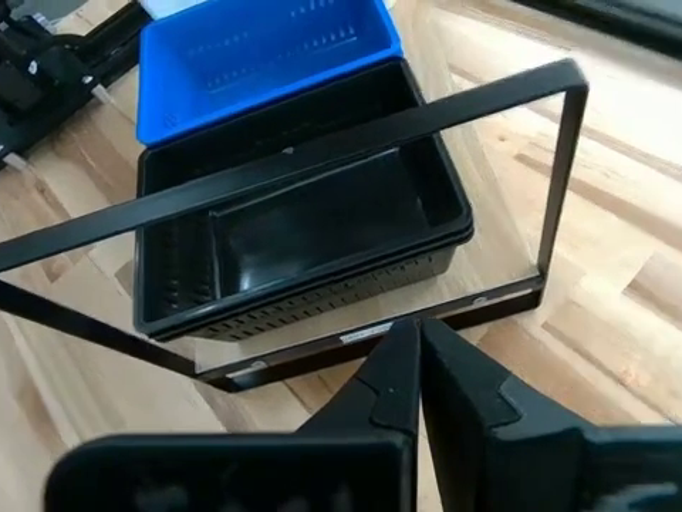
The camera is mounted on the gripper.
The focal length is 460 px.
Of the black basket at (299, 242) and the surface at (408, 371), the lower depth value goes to the surface at (408, 371).
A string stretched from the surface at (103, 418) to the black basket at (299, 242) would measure 18.3 cm.
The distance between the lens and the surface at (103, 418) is 32.2 cm.
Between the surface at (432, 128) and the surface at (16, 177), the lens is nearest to the surface at (432, 128).
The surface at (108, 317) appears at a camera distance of 36.2 cm.
